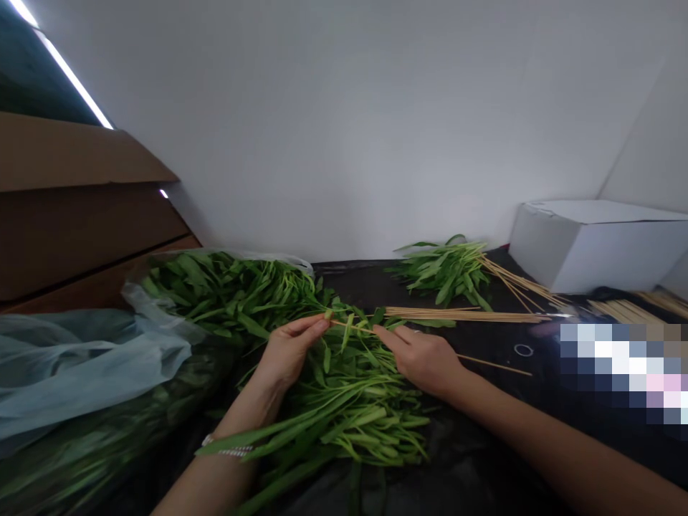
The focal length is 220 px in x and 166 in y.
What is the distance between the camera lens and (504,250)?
0.63 meters

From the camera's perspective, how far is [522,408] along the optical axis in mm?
210

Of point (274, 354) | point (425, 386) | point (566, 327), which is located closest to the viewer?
point (425, 386)

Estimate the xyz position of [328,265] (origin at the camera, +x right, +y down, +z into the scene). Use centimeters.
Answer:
(-4.6, 3.5, 75.2)

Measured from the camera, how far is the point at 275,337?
0.32 metres

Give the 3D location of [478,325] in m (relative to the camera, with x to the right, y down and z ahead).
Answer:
(0.257, 0.171, 0.390)

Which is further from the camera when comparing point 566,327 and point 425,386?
point 566,327

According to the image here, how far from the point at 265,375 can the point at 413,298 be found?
35.1 centimetres

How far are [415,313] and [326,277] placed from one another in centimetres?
32.8

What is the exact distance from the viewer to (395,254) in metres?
0.71

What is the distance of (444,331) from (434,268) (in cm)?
23.2

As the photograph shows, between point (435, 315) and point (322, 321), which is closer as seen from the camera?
point (322, 321)

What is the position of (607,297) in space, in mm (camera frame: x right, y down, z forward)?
(535, 106, 378)

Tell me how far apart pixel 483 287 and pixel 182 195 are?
85.6 centimetres

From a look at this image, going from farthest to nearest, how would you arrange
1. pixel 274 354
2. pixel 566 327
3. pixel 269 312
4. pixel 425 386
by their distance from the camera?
1. pixel 269 312
2. pixel 566 327
3. pixel 274 354
4. pixel 425 386

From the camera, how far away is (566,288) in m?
0.42

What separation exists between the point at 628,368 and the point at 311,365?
455mm

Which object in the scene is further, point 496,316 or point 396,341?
point 496,316

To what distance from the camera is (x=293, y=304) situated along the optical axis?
544mm

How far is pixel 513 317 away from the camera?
384 mm

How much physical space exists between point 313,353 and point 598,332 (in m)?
0.45

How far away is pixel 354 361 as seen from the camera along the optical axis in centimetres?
34.6

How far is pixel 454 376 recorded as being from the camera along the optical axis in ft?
0.79
